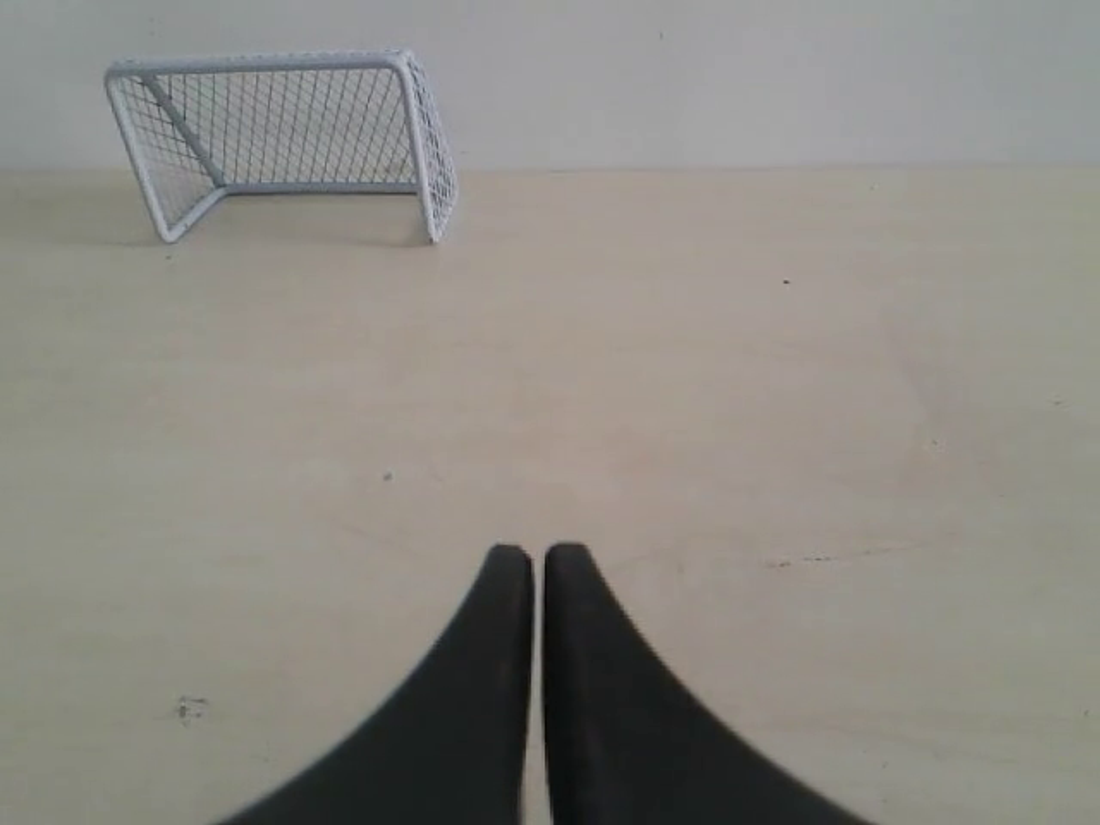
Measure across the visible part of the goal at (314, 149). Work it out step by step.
True size ≈ 21.4 cm
Opposite edges: (129, 157), (446, 144)
Size in the image = √((446 − 129)² + (157 − 144)²) = 317 px
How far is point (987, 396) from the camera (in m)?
0.413
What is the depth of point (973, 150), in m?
0.628
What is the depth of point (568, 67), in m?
0.624
